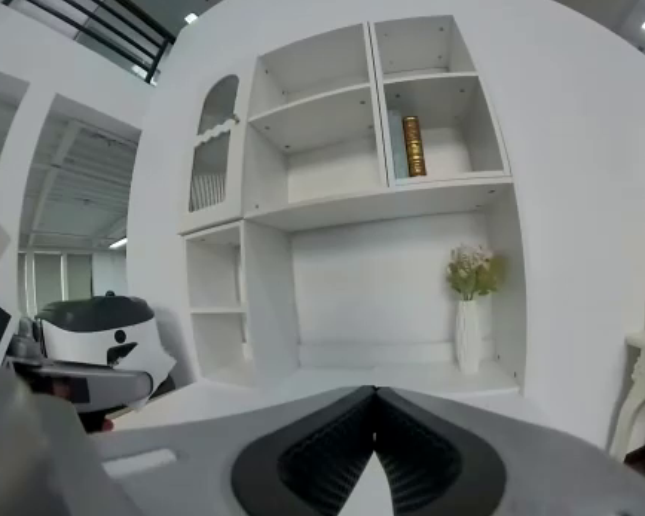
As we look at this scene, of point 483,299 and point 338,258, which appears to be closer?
point 483,299

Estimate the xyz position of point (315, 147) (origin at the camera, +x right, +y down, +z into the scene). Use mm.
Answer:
(-38, -420, 842)

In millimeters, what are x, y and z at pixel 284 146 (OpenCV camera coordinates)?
(-153, -415, 829)

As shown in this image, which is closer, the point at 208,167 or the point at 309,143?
the point at 208,167

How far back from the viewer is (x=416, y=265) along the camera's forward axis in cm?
68.0

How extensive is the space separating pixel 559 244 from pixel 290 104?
96.4cm

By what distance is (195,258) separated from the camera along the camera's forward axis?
0.778 meters

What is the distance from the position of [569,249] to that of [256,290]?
102.5 cm

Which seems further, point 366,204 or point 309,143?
point 309,143

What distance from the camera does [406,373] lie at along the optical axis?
1.902ft

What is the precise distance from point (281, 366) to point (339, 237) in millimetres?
476

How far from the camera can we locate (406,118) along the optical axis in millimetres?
556

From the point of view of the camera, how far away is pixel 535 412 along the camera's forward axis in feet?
0.863

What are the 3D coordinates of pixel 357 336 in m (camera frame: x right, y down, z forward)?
(0.113, 0.272, 0.742)

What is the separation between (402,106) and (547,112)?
588 millimetres

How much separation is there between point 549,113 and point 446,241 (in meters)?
0.672

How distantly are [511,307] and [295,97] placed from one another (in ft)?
3.658

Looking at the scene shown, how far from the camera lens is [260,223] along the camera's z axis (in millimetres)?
711

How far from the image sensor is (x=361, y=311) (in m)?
0.742

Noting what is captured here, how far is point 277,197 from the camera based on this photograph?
0.810 m

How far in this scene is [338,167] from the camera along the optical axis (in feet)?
2.641
